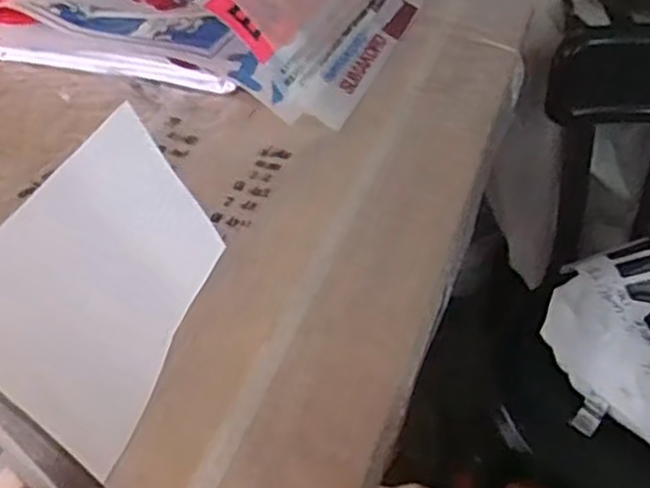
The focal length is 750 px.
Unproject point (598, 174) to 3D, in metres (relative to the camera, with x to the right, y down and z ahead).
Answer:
(0.357, -0.090, 0.949)

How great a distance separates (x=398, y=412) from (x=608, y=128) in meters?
0.61

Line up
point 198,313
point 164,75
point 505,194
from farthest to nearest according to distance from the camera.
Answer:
point 505,194, point 164,75, point 198,313

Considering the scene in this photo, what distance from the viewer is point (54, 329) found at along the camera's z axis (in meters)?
0.17

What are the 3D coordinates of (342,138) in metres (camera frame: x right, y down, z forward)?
(0.015, -0.088, 0.625)

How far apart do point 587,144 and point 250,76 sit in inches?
19.21

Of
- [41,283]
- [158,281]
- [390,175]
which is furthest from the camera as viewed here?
[390,175]

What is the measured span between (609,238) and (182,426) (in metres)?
0.77

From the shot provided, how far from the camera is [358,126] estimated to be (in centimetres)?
63.6

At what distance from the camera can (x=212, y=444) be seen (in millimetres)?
419

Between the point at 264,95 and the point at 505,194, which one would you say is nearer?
the point at 264,95

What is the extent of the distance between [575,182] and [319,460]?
676mm

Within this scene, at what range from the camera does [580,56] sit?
2.708ft

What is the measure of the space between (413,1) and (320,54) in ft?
0.64

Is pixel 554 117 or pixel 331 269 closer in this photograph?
pixel 331 269

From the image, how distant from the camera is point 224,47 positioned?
25.11 inches

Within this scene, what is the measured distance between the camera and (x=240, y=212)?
1.859 ft

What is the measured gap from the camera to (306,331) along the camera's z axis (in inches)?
18.63

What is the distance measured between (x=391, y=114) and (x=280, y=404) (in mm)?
308

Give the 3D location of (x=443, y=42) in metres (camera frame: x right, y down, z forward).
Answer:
(0.119, -0.203, 0.748)

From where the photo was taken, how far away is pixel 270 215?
564mm

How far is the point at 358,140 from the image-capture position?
0.62 m

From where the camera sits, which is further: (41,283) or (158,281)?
(158,281)
